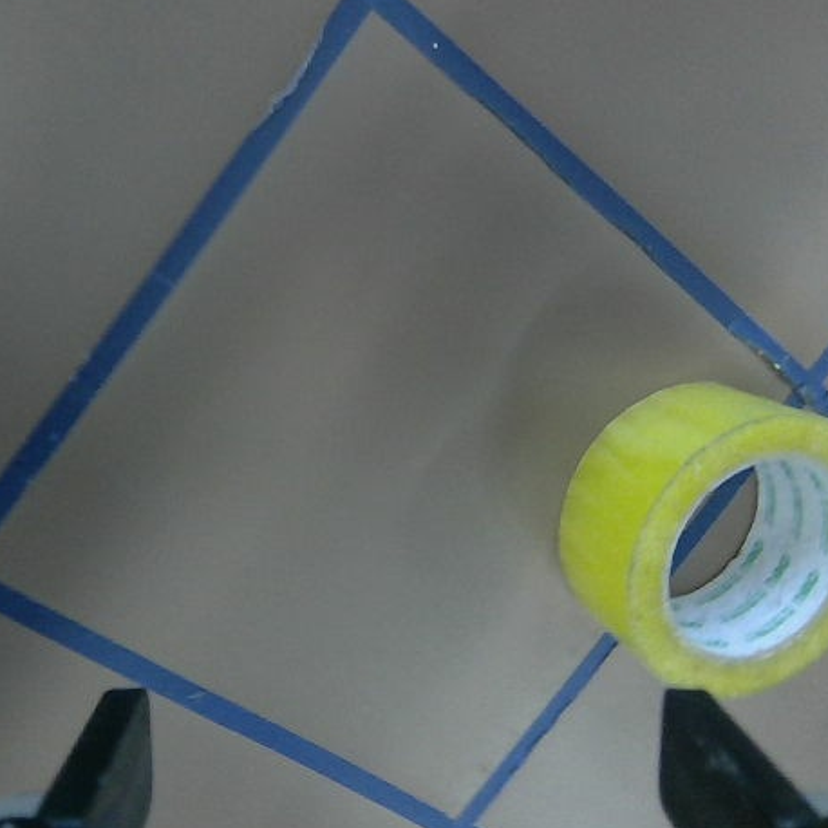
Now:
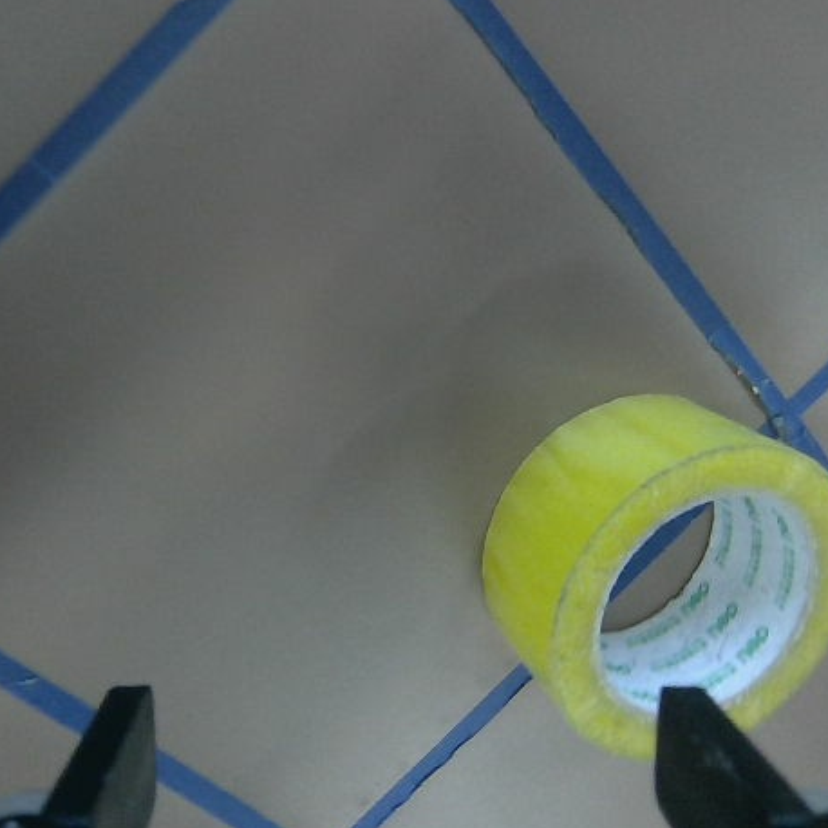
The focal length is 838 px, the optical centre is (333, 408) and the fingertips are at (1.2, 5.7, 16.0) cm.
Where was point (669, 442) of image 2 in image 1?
[704, 422]
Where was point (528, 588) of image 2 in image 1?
[601, 564]
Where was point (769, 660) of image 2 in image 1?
[821, 599]
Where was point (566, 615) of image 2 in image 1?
[637, 581]
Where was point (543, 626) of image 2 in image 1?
[619, 594]
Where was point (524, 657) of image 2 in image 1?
[608, 626]
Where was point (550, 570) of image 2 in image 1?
[618, 545]
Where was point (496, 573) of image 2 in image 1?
[572, 556]
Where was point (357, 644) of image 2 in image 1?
[460, 632]
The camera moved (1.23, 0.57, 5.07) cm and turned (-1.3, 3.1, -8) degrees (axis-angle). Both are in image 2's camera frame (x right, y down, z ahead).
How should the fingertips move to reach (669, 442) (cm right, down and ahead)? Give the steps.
Match in image 1: (704, 422)
Lens distortion: small
With the camera's turn undone = (704, 422) rotated by (1.3, -3.1, 8) degrees = (647, 450)
Shift in x = 647 - 669 = -22 px
Pixels from centre = 647 - 333 = 314 px
Depth = (focal length * move right - pixels from centre * move ahead) / shift = (838 * 1.23 - 314 * 5.07) / (-22) = (1030.74 - 1591.98) / (-22) = -561.24 / (-22) = 25.5 cm
Right of the camera = (x - centre x) * depth / focal length = (669 - 333) * 25.5 / 838 = 10.2 cm
Down from the camera = (y - centre y) * depth / focal length = (442 - 408) * 25.5 / 838 = 1.0 cm
Offset = (right, down, depth) - fingertips = (10.2, 1.0, 25.5) - (1.2, 5.7, 16.0) = (9.0, -4.7, 9.5) cm
Between the fingers? no
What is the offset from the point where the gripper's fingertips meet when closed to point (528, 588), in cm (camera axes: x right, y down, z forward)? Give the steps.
Match in image 1: (601, 564)
Lens distortion: small
With the camera's turn undone = (601, 564) rotated by (1.3, -3.1, 8) degrees = (529, 574)
Shift in y = 574 - 588 = -14 px
Pixels from centre = 574 - 408 = 166 px
Depth = (focal length * move down - pixels from centre * move ahead) / shift = (838 * 0.57 - 166 * 5.07) / (-14) = (477.66 - 841.62) / (-14) = -363.96 / (-14) = 26.0 cm
Right of the camera = (x - centre x) * depth / focal length = (528 - 333) * 26.0 / 838 = 6.1 cm
Down from the camera = (y - centre y) * depth / focal length = (588 - 408) * 26.0 / 838 = 5.6 cm
Offset = (right, down, depth) - fingertips = (6.1, 5.6, 26.0) - (1.2, 5.7, 16.0) = (4.9, -0.1, 10.0) cm
Between the fingers? no
